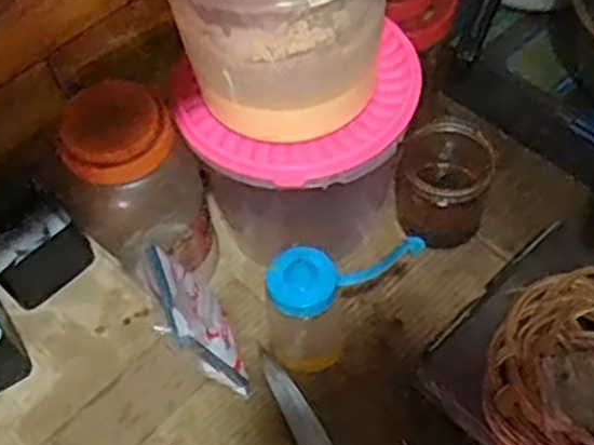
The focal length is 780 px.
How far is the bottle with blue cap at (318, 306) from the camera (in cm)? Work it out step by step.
Edge pixels: (277, 255), (418, 254)
Physical size ≈ 12.7 cm
Apparent size = sqrt((418 - 277)^2 + (255 - 254)^2) = 141 px
Depth = focal length * physical size / apparent size = 780 * 12.7 / 141 = 70.3 cm
